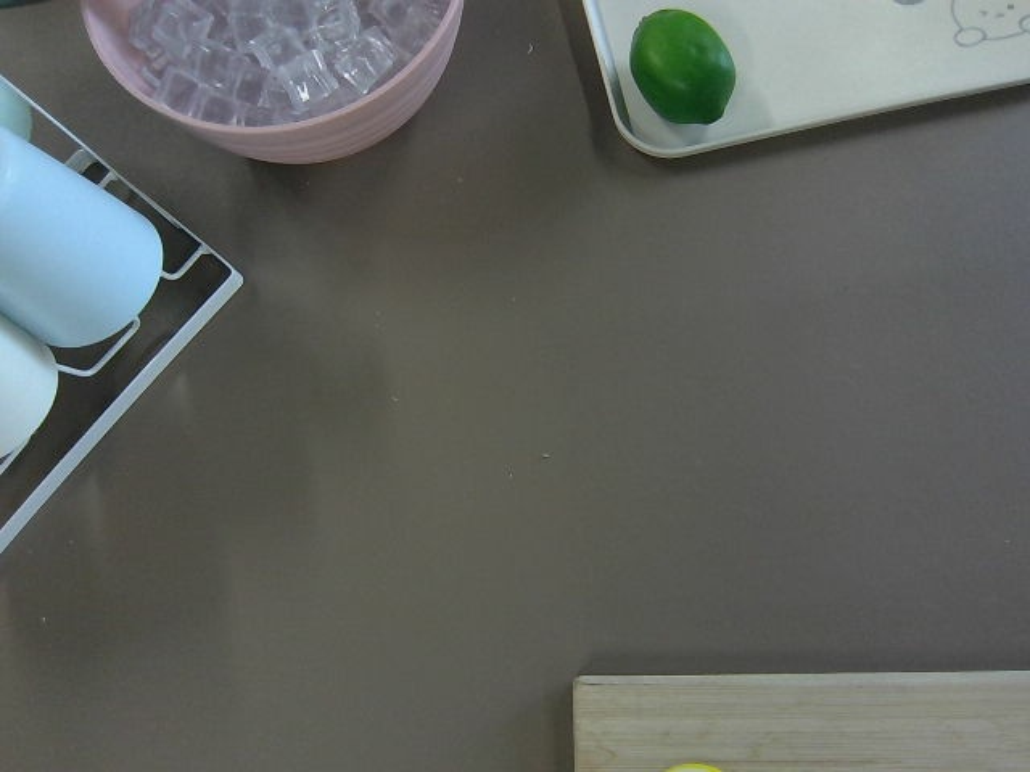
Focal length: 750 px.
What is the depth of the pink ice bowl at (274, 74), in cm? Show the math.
True span ~ 15.4 cm
Edges: (116, 82), (438, 82)
Span in the image = 438 - 116 = 322 px
Distance from the camera = focal length * true span / span in the image = 750 * 15.4 / 322 = 35.9 cm
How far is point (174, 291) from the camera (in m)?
0.42
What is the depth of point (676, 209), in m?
0.43
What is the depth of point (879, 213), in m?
0.43
